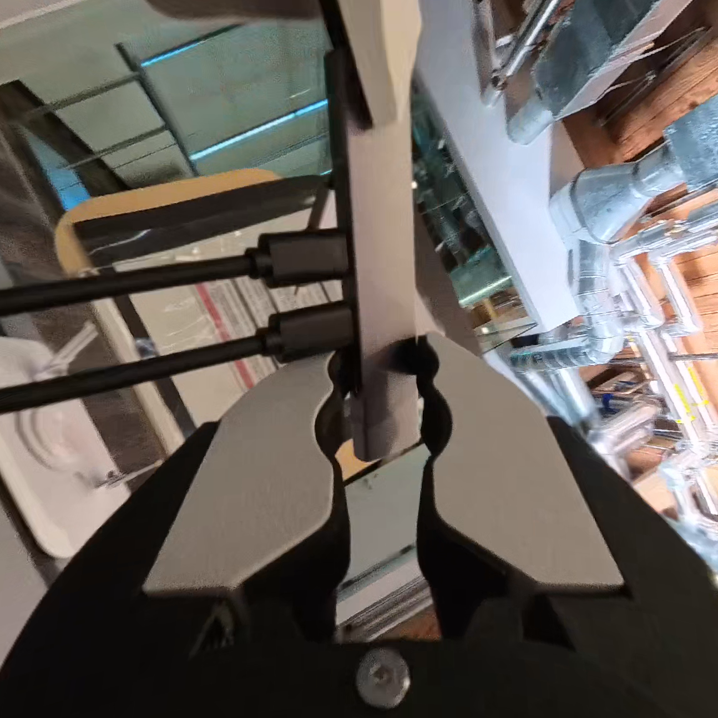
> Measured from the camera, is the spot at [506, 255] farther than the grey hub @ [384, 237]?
yes
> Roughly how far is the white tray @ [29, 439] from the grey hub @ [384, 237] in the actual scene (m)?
0.461 m
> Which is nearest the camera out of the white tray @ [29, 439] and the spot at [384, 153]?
the spot at [384, 153]
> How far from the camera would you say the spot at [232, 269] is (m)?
0.105 m
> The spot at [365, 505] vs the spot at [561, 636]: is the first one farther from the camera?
yes
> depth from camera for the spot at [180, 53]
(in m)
3.877 m
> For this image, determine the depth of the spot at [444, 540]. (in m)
0.069 m
